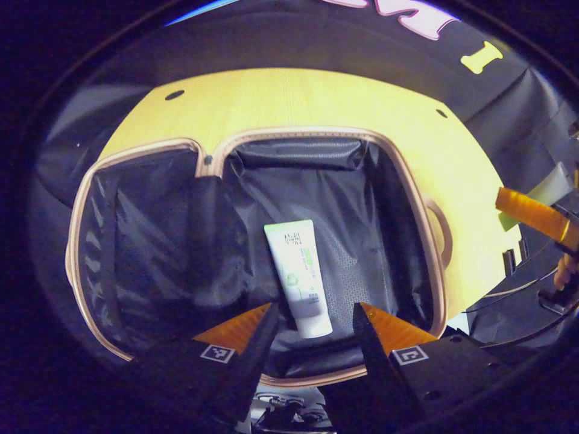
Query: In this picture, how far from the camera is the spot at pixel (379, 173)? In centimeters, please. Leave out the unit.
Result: 23.4
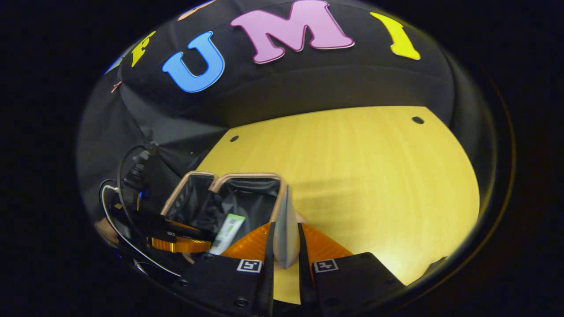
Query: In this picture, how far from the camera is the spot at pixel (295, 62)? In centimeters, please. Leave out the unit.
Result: 36.9
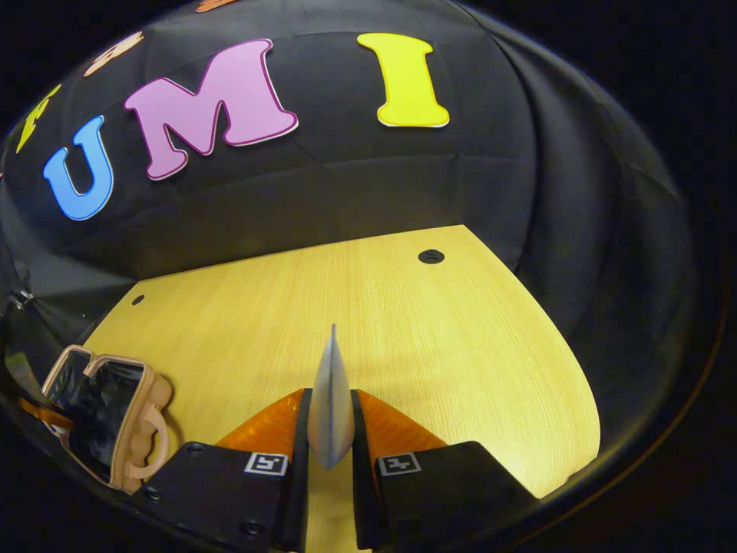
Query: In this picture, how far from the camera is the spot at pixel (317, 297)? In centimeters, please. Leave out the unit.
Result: 43.3
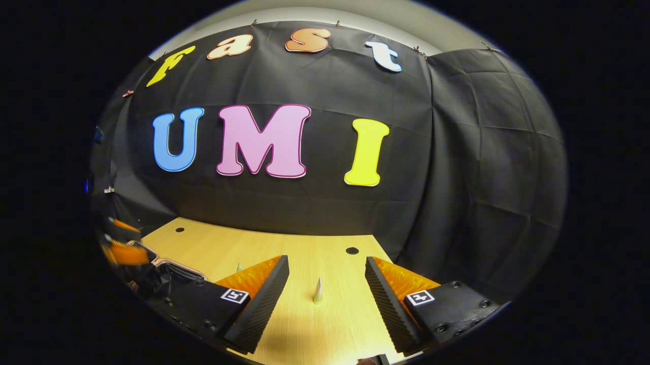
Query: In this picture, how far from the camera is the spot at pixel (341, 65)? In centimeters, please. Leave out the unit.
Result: 49.4
